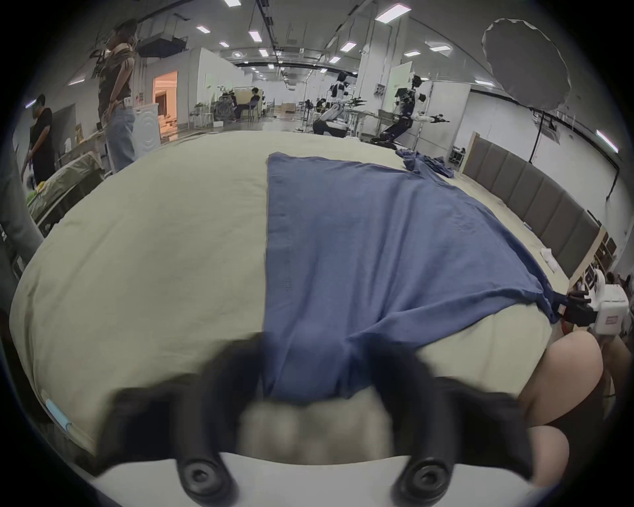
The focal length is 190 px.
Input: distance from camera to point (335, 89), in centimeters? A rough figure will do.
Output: It's roughly 283cm from the lens.
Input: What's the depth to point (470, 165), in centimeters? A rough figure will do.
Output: Depth: 101cm.
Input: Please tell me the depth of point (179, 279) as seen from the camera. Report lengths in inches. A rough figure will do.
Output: I'd estimate 5in.
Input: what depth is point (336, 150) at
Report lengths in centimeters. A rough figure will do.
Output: Roughly 58cm from the viewpoint.
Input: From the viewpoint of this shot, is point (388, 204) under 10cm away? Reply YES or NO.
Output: NO
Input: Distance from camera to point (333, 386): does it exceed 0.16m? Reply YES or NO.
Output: NO
